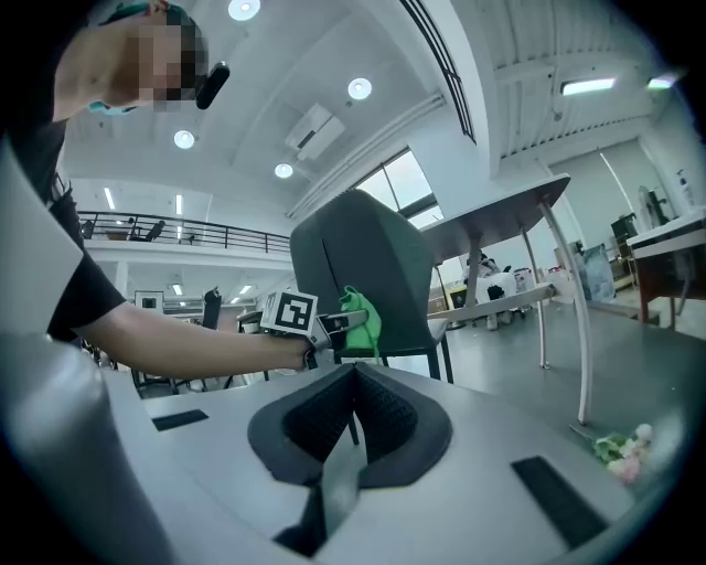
The cloth at (368,332) lies at roughly 33.8 cm from the camera.
The point at (322,279) sits 46.0 cm from the camera.
Seen from the camera, the chair at (370,277) lies at a depth of 37.9 cm.
The range from the camera to the point at (245,187) is 477.0 cm.
The point at (252,161) sits 433.9 cm from the camera.
Judging by eye, the point at (201,283) is 462.6 cm from the camera.
The estimated distance from the point at (322,279) to the point at (354,225) is 17.3 cm.
In the real scene, the chair at (370,277) and the cloth at (368,332) are separated by 12.3 cm, point to point.
